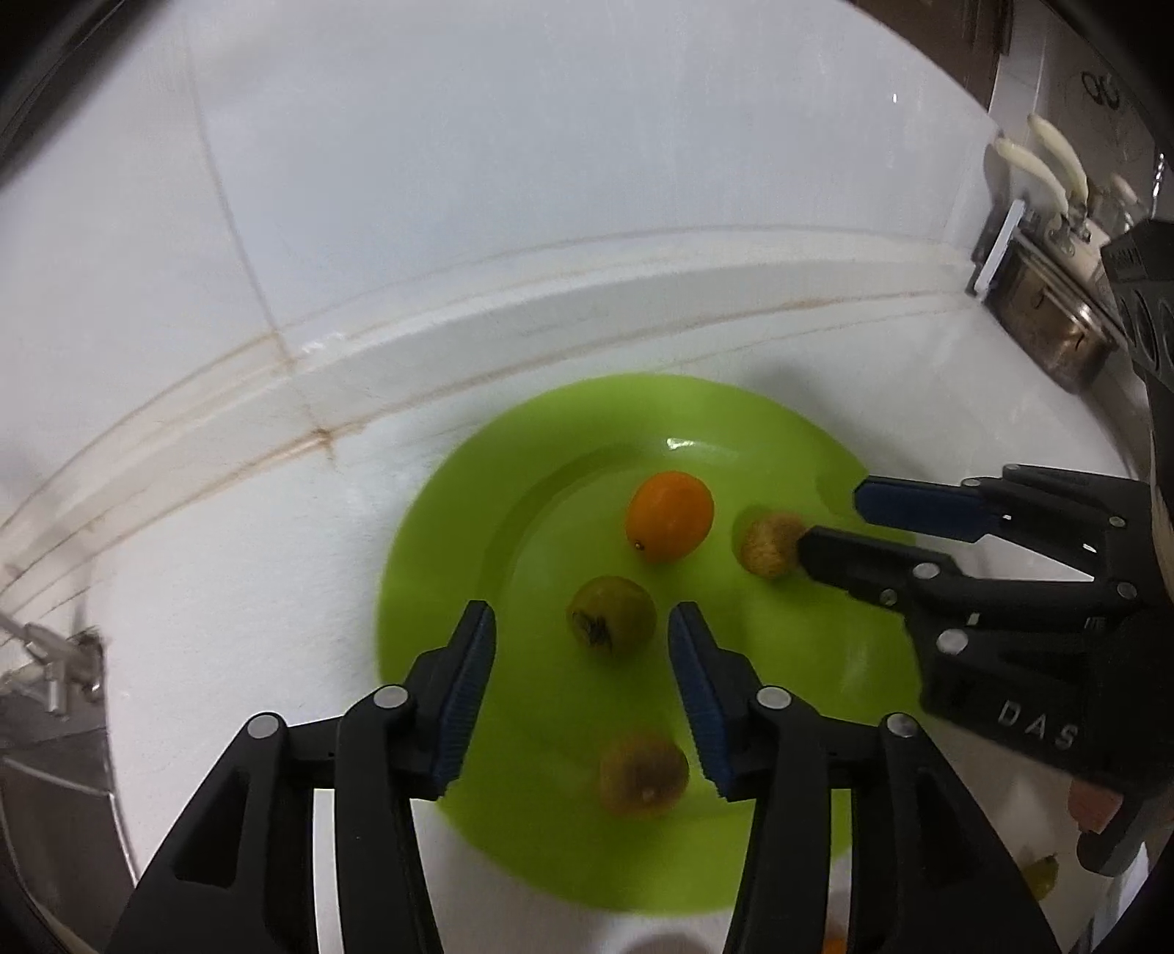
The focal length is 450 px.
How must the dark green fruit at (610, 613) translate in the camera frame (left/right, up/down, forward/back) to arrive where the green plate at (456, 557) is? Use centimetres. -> left: 5.4 cm; up: 1.3 cm; forward: 2.3 cm
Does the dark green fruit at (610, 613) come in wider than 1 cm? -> yes
